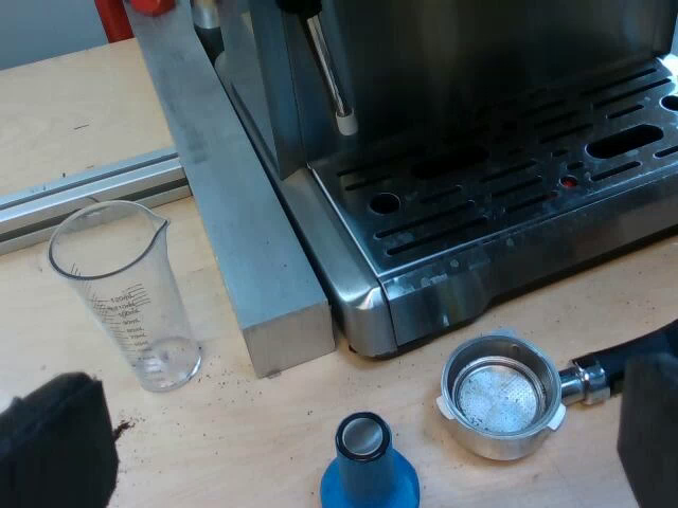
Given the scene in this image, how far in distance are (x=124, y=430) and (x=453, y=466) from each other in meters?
0.187

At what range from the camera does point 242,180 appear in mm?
434

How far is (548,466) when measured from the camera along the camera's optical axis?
1.116 feet

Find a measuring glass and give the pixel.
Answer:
[122, 296]

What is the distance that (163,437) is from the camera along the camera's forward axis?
1.205 feet

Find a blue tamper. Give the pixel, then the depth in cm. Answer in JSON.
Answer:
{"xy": [369, 472], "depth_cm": 28.4}

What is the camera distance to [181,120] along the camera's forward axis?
48.5cm

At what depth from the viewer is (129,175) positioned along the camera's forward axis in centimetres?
48.4

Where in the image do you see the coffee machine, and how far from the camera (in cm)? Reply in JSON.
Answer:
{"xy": [477, 213], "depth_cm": 39.1}

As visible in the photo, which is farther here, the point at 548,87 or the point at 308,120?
the point at 548,87

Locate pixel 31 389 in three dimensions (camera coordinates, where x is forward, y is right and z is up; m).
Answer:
(0.395, -0.193, -0.073)

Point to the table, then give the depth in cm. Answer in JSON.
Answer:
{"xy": [265, 424], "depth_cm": 36.8}

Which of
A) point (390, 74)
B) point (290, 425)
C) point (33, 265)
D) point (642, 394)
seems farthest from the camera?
point (33, 265)

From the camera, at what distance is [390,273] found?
1.189 feet

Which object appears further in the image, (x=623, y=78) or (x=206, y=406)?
(x=623, y=78)

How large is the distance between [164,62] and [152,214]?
268 mm

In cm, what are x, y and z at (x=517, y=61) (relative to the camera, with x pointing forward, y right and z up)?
(44.5, 11.7, 14.4)

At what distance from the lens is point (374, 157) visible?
0.433 meters

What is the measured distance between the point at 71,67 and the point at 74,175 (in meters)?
0.204

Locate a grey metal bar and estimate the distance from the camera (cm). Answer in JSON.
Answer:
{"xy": [238, 232], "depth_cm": 40.1}

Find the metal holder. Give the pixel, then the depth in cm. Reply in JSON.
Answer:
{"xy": [501, 394], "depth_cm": 35.0}

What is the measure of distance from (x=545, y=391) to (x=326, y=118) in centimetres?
21.4

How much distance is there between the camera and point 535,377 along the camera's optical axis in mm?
346
